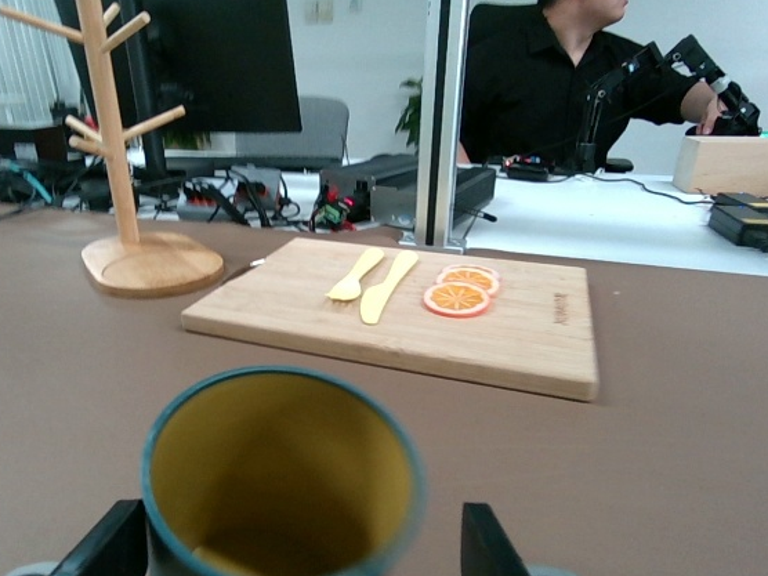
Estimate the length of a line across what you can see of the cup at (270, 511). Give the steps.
Actual size ~ 7.4 cm
Edge pixels: (147, 511), (421, 511)
Size in the image = 421 - 147 = 274 px
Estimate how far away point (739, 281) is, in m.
0.561
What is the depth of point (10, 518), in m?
0.270
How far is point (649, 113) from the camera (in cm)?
123.2
